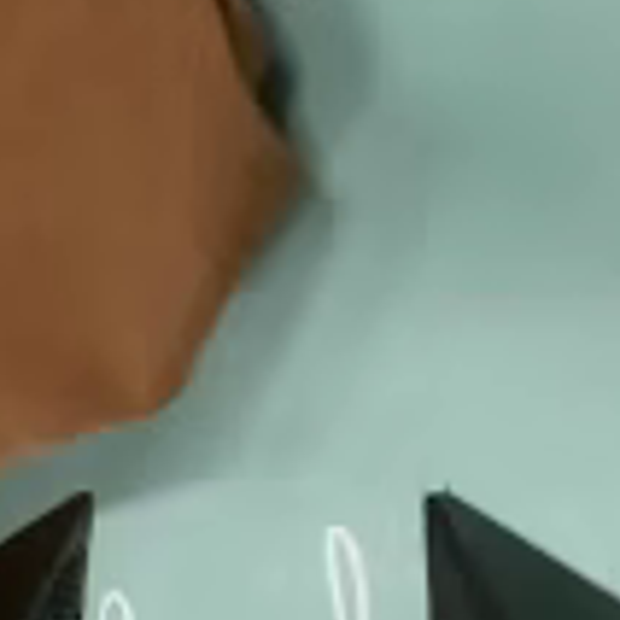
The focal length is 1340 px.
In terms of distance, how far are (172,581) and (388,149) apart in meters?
0.114

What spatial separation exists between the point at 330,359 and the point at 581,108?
0.221 ft

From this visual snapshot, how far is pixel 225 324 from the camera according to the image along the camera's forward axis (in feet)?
0.797

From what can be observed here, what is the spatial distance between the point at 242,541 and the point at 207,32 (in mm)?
104

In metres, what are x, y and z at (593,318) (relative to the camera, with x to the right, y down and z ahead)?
(0.042, 0.001, 0.199)

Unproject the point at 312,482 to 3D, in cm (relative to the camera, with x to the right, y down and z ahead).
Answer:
(0.0, 3.1, 24.5)

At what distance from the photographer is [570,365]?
8.02 inches

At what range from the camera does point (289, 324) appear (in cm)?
23.5

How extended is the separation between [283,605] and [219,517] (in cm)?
2.1

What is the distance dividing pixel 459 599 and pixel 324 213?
0.231 feet

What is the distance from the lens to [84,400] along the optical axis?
24.9 centimetres

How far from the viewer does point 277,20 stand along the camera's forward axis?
209mm

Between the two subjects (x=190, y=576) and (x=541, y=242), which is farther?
(x=190, y=576)

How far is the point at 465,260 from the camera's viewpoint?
208mm

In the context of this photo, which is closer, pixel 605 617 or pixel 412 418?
pixel 605 617

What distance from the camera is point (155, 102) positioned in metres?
0.216

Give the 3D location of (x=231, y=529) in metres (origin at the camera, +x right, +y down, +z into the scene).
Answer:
(-0.015, 0.043, 0.262)

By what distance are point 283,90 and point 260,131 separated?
1.0 cm

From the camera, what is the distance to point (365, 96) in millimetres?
206

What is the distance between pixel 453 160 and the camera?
0.202 m
